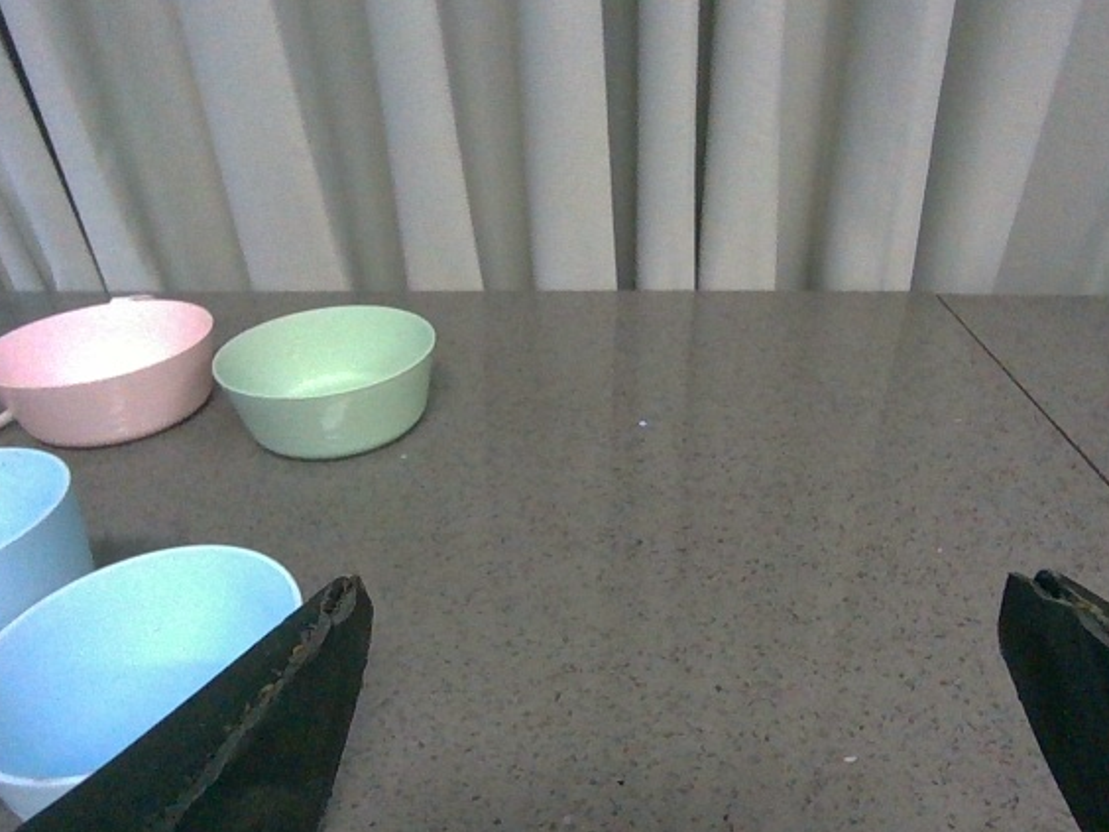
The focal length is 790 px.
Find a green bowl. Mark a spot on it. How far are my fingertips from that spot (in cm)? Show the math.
Where the fingertips would meet: at (662, 592), depth ~ 10.0 cm
Green bowl: at (366, 392), depth ~ 39.1 cm
Forward = object depth - fingertip depth = 39.1 - 10.0 = 29.1 cm
Right of the fingertips ~ -12.5 cm
Down from the fingertips ~ -3.5 cm
Distance = sqrt(forward**2 + right**2 + down**2) = sqrt(29.1**2 + (-12.5)**2 + (-3.5)**2) = 31.9 cm
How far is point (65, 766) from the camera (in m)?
0.21
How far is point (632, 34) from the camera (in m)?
0.56
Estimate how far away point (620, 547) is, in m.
0.35
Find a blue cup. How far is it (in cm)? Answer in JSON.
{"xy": [30, 543], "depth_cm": 23.9}
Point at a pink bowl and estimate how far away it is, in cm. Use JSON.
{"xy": [103, 358], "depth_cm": 48.3}
